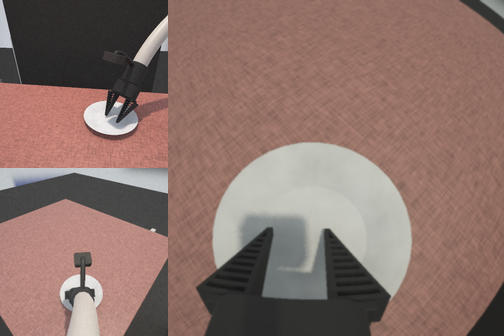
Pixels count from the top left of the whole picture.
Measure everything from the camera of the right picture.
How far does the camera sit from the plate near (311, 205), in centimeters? That's 18.1cm.
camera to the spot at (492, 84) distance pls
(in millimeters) About 269mm from the camera.
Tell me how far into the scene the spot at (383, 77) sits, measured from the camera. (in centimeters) 24.3cm.
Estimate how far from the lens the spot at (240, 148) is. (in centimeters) I'd estimate 19.7cm.
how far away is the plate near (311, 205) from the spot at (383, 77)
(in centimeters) Approximately 17.5cm.
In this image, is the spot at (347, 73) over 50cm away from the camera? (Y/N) N.
